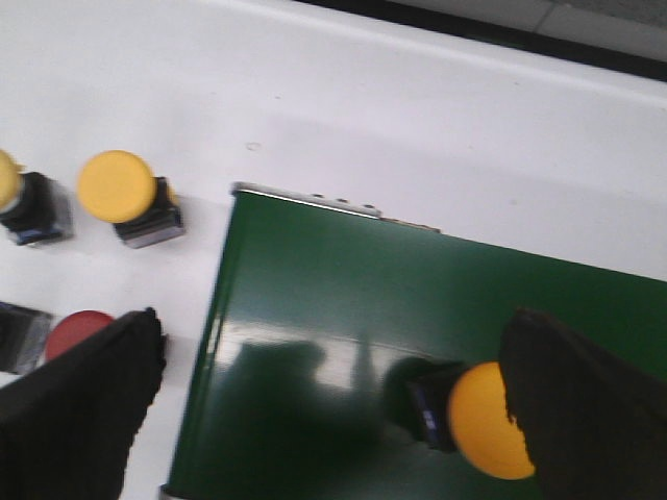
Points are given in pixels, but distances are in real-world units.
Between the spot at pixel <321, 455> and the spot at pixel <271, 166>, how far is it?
0.182 m

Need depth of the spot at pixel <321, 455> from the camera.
0.239 m

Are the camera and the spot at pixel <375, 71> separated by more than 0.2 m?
yes

